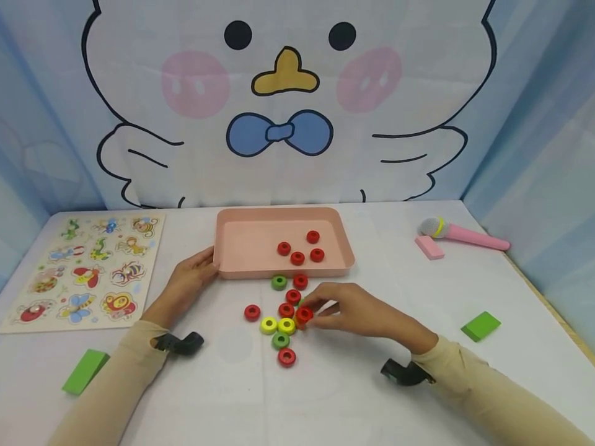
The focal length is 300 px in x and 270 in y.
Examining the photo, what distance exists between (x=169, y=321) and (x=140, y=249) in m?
0.215

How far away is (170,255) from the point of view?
1.931 ft

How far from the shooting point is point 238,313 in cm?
51.3

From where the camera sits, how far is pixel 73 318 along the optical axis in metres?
0.464

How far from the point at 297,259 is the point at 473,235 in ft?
1.266

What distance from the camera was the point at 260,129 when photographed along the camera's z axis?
23.10 inches

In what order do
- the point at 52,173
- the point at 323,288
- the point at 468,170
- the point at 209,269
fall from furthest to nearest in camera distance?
the point at 468,170, the point at 52,173, the point at 209,269, the point at 323,288

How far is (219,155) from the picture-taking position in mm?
609

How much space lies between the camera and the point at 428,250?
672 millimetres

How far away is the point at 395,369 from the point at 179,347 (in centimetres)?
31.0

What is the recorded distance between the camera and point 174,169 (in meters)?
0.616

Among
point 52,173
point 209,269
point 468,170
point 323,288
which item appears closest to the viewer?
point 323,288

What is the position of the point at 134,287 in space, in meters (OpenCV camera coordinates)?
(-0.300, 0.131, 0.521)

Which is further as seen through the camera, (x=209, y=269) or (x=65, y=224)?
(x=65, y=224)

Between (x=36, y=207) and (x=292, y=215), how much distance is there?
0.549m

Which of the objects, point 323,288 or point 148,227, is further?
point 148,227

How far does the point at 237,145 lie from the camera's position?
1.967 ft

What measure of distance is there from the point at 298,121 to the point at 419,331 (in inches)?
17.89

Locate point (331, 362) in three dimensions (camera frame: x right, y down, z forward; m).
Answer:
(0.052, 0.239, 0.474)

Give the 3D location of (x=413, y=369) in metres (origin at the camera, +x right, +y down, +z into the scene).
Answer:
(0.154, 0.218, 0.424)

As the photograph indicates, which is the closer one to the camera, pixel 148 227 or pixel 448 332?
pixel 448 332

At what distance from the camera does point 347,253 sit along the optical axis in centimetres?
63.9

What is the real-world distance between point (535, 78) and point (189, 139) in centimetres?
64.0
